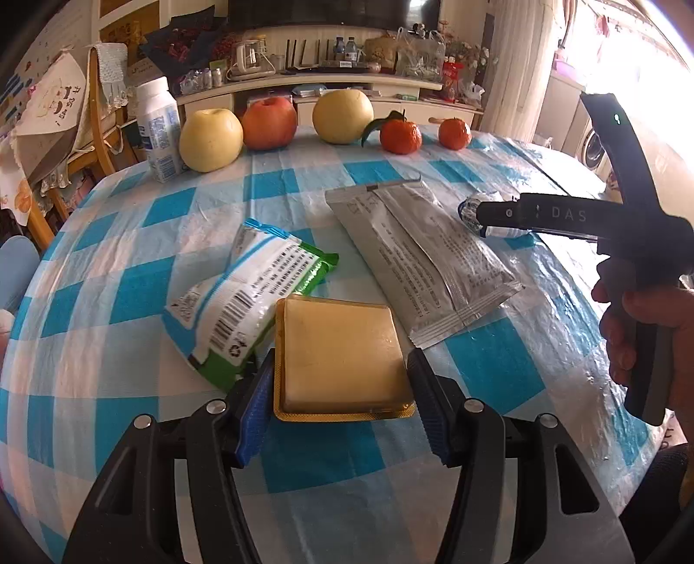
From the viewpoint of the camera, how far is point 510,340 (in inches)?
5.81

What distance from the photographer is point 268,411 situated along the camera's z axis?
90 millimetres

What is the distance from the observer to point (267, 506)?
8.5cm

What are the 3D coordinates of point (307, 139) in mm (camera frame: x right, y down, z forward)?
(-58, -205, 328)

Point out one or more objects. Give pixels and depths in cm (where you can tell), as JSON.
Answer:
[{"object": "flat yellow packet", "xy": [343, 356], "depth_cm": 10.9}, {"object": "yellow apple", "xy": [211, 139], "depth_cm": 22.9}, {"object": "pear", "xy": [343, 115], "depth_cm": 28.2}, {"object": "white bottle", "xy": [158, 126], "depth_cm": 20.4}, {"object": "wooden chair", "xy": [100, 130]}, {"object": "red apple", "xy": [269, 122], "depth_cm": 26.9}]

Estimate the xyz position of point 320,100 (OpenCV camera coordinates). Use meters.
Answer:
(-0.036, -0.240, 0.282)

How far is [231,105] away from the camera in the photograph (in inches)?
37.45

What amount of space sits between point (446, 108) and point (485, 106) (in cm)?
32.4

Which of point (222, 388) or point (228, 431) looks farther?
point (222, 388)

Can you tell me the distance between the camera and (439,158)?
31.5cm

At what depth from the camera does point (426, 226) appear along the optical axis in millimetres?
181

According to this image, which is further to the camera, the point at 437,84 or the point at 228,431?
the point at 437,84

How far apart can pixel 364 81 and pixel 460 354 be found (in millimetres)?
1422

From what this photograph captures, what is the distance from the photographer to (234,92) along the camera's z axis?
3.020 feet

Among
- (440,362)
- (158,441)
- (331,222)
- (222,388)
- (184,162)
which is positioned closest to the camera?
(158,441)

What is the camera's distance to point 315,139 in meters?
0.332

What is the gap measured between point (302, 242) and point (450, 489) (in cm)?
17.2

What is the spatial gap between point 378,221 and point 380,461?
0.153 meters
